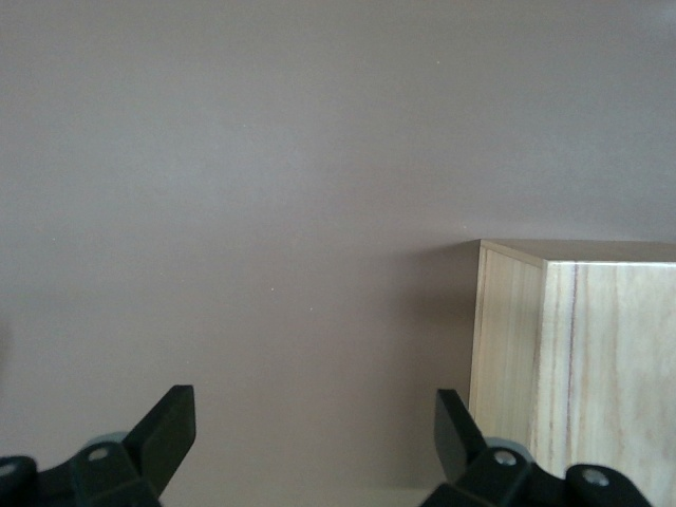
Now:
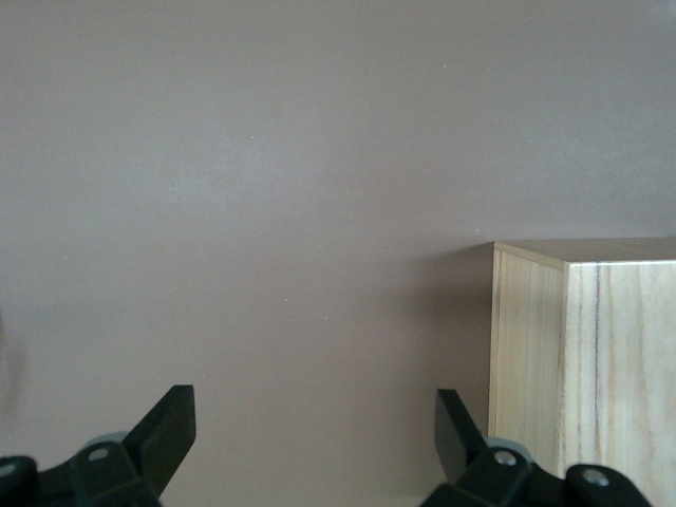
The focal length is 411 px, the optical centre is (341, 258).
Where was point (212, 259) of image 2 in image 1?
[200, 245]
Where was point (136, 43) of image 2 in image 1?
[131, 26]
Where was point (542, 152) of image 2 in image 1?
[532, 152]
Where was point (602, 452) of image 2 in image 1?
[572, 449]
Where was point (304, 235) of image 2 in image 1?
[292, 225]
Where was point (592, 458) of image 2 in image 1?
[562, 455]
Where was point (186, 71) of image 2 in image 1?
[180, 56]
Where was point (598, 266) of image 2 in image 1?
[576, 265]
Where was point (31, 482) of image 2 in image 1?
on the gripper
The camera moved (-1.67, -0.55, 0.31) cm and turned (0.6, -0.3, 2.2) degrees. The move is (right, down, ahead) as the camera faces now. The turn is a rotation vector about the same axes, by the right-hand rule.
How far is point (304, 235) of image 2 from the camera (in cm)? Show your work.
Match in image 1: (292, 225)
Lens distortion: small
Corrected for the turn = (292, 225) rotated by (-0.6, 0.3, -2.2) degrees = (293, 231)
Parallax in x = 293 - 304 = -11 px
Pixels from centre = 293 - 341 = -48 px
Depth = (focal length * move right - pixels from centre * move ahead) / parallax = (411 * (-1.67) - (-48) * 0.31) / (-11) = (-686.37 - (-14.88)) / (-11) = -671.49 / (-11) = 61.0 cm
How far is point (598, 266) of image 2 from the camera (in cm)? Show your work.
Match in image 1: (576, 265)
Lens distortion: small
Corrected for the turn = (576, 265) rotated by (-0.6, 0.3, -2.2) degrees = (579, 260)
Parallax in x = 579 - 598 = -19 px
Pixels from centre = 579 - 341 = 238 px
Depth = (focal length * move right - pixels from centre * move ahead) / parallax = (411 * (-1.67) - 238 * 0.31) / (-19) = (-686.37 - 73.78) / (-19) = -760.15 / (-19) = 40.0 cm
